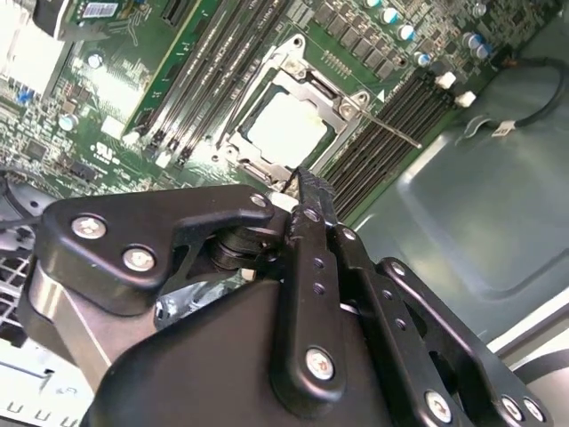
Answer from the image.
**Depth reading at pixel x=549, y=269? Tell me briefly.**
I'd say 6 in.

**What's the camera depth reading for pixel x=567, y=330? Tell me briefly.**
It's 5 in away.

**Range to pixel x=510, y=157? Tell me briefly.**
8 in or so.

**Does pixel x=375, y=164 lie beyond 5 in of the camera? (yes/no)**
Yes.

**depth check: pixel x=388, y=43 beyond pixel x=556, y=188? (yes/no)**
Yes.

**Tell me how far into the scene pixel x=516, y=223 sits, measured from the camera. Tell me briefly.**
7 in or so.

